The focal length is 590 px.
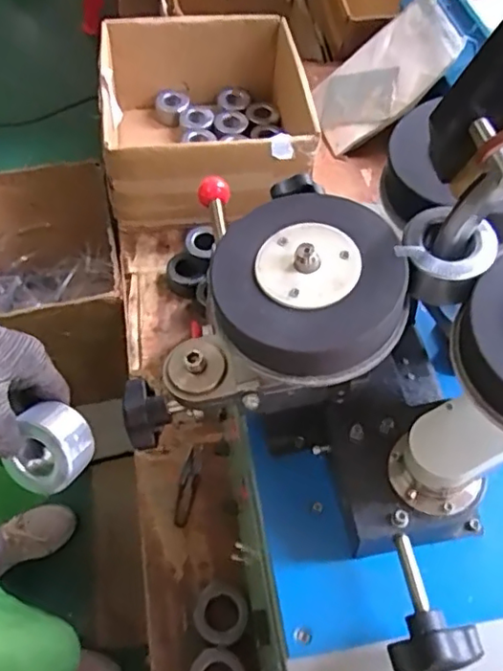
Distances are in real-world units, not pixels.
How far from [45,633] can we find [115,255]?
532 millimetres

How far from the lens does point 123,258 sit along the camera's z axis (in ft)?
3.049

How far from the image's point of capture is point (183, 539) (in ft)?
2.329

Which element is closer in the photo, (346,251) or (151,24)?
(346,251)

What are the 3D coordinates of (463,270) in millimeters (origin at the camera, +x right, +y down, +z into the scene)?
(138, -43, 393)

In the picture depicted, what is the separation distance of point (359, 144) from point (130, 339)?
545 millimetres

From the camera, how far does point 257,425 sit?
1.886ft

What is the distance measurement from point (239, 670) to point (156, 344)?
432mm

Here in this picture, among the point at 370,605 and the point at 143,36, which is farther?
the point at 143,36

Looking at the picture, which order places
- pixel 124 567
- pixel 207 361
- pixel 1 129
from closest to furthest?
1. pixel 207 361
2. pixel 124 567
3. pixel 1 129

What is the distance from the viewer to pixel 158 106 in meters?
1.082

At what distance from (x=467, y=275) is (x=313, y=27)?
1.163 m

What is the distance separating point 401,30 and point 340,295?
2.914ft

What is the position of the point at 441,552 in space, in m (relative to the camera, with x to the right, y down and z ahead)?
(0.161, 0.185, 0.513)

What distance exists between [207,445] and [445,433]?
38.9 cm

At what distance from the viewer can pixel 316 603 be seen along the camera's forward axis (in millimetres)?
510

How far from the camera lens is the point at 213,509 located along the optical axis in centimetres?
72.7

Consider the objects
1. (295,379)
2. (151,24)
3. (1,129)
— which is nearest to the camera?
(295,379)

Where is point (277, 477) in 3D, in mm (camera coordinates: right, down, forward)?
(25, 134, 566)

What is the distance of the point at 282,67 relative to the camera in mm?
1011

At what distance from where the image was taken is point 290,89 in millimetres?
1021

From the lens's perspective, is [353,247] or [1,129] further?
[1,129]

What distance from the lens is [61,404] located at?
0.453m
